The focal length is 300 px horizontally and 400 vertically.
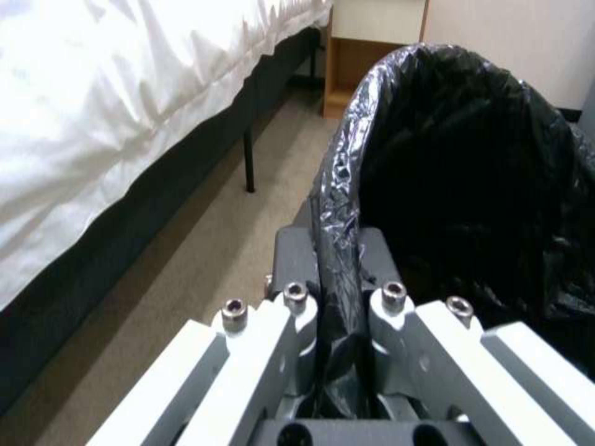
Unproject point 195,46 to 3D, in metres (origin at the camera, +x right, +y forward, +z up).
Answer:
(-0.146, 0.438, 0.191)

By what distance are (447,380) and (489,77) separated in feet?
0.501

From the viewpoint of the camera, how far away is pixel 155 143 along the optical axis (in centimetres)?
41.3

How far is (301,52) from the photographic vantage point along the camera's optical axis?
1301mm

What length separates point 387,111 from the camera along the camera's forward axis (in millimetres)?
146

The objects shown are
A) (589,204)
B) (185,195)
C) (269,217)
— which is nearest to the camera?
(589,204)

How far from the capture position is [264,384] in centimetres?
6.9

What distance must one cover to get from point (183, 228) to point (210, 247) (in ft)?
0.367

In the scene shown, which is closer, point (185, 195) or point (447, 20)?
point (185, 195)

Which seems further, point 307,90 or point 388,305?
point 307,90

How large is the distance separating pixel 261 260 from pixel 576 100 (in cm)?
174.5

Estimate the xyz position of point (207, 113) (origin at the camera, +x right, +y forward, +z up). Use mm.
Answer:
(-149, 511, 137)

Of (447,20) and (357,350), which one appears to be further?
(447,20)

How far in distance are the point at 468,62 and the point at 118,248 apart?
1.457ft

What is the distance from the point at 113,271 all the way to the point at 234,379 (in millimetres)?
436

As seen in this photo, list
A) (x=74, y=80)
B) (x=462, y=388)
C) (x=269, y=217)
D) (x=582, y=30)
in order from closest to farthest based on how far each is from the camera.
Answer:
(x=462, y=388), (x=74, y=80), (x=269, y=217), (x=582, y=30)

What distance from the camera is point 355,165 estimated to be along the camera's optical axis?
112 millimetres

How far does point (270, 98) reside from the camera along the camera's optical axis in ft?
3.300

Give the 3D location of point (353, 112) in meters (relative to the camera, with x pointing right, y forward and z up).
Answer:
(0.024, 0.125, 0.034)

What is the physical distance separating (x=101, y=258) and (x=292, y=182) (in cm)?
71.7

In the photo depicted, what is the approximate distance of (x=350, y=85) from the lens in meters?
1.616

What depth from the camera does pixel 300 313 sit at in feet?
0.290

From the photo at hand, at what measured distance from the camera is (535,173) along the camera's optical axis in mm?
188
